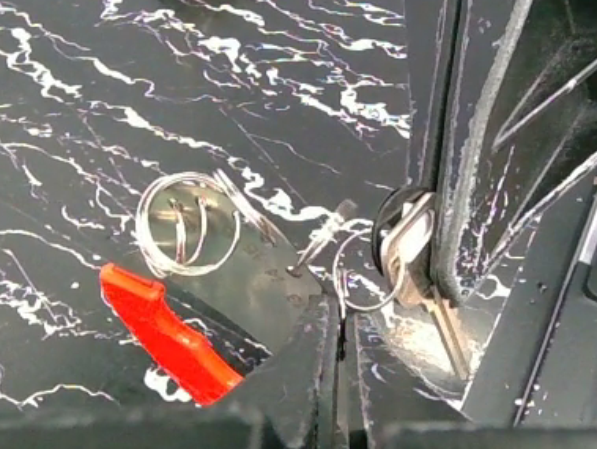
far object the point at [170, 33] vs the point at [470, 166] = The point at [170, 33].
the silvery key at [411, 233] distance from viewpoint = 0.14 metres.
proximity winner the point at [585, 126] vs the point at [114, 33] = The point at [585, 126].
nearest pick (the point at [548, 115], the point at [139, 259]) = The point at [548, 115].
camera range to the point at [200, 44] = 0.62 metres.
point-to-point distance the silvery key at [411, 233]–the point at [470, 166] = 0.02 metres.
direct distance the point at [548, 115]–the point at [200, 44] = 0.52 metres.
